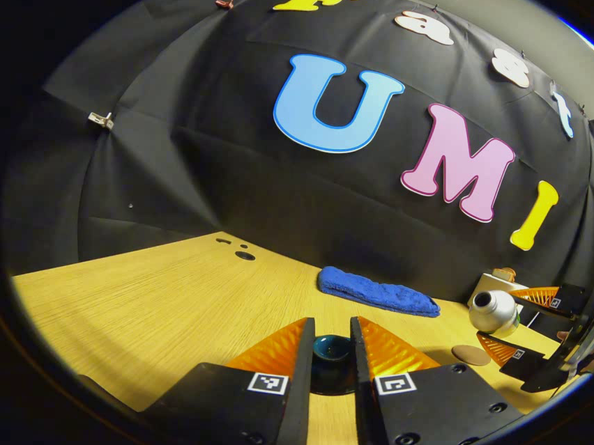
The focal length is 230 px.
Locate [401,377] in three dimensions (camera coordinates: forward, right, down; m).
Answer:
(0.058, 0.035, 0.067)

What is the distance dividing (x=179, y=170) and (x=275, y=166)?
1.064ft

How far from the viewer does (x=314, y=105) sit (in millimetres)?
560

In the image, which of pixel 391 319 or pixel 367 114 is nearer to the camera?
pixel 391 319

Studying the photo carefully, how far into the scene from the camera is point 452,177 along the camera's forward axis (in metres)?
0.539

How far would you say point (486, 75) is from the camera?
1.417 ft

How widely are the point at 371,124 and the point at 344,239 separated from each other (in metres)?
0.389

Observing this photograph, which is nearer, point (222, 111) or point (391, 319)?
point (391, 319)

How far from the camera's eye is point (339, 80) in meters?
0.540

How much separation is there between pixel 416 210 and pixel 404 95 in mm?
411

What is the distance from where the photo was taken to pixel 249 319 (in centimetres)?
29.5

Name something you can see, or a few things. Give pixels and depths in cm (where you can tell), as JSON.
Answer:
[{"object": "wooden table", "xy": [166, 303], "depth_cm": 24.9}, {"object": "water bottle", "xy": [492, 310]}, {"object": "dark teal teacup lid", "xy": [332, 348], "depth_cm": 11.5}]

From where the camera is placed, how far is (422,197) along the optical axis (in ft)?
1.879

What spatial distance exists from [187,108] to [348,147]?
1.748 feet

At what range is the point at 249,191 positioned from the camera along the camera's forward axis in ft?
2.186

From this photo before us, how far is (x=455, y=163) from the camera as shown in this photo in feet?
1.735

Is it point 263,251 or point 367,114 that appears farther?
point 263,251

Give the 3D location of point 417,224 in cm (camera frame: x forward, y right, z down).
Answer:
(59.5, 34.9, 0.9)
